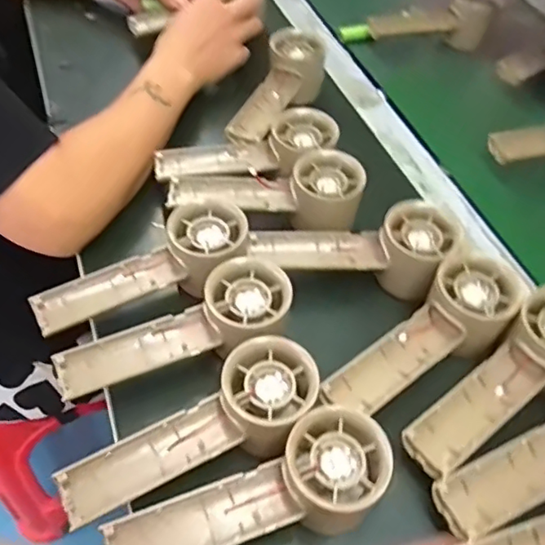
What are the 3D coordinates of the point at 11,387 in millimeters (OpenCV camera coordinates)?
(-304, 134, 638)

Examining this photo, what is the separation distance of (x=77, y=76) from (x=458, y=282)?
0.477 m

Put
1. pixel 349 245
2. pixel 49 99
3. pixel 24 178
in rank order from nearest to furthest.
pixel 24 178, pixel 349 245, pixel 49 99

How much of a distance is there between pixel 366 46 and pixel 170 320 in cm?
46.7

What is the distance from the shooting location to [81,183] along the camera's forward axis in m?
0.412

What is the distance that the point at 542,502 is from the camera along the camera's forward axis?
0.312m

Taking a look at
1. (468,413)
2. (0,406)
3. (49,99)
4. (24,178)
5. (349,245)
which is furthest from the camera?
(0,406)

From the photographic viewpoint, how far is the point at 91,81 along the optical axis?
24.08 inches

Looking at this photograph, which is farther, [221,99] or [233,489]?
[221,99]

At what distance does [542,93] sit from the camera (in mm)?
669

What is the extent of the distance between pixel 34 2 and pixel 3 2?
11.9cm

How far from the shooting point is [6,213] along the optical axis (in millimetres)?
391

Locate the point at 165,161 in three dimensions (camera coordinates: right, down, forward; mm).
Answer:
(-94, -97, 480)

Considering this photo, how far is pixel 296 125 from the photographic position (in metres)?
0.488

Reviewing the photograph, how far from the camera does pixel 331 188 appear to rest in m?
0.437

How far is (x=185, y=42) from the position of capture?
53.4cm

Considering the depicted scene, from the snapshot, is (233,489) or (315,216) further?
(315,216)

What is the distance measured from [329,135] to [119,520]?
1.115ft

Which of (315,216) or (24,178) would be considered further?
(315,216)

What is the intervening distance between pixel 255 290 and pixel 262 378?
6.6cm

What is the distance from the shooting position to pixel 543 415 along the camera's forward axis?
34.4 cm

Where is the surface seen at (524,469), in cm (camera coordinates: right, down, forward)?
(15.0, 11.7, 32.6)

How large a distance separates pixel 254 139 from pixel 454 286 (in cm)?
23.2
